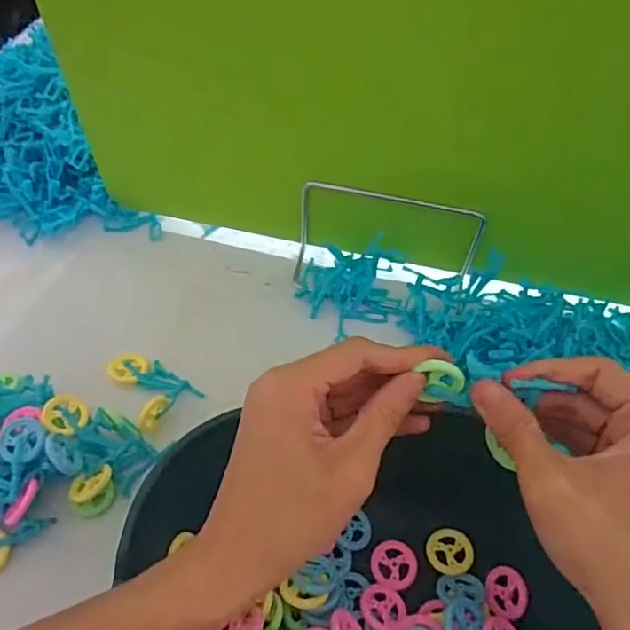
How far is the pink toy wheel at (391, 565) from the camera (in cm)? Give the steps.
Endpoints: (394, 540), (394, 589)
True size: about 3.2 cm
Apparent size = 589 - 540 = 49 px
Focal length: about 570 px
Depth = focal length * true size / apparent size = 570 * 3.2 / 49 = 37.2 cm
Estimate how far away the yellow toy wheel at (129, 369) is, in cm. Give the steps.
Endpoints: (107, 368), (150, 368)
True size: about 3.4 cm
Apparent size = 150 - 107 = 43 px
Depth = focal length * true size / apparent size = 570 * 3.4 / 43 = 45.1 cm
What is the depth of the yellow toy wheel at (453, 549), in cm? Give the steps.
Endpoints: (425, 552), (474, 552)
True size: about 3.2 cm
Apparent size = 474 - 425 = 49 px
Depth = focal length * true size / apparent size = 570 * 3.2 / 49 = 37.2 cm
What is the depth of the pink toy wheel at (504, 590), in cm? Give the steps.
Endpoints: (507, 566), (507, 620)
True size: about 3.3 cm
Apparent size = 620 - 566 = 54 px
Depth = focal length * true size / apparent size = 570 * 3.3 / 54 = 34.8 cm
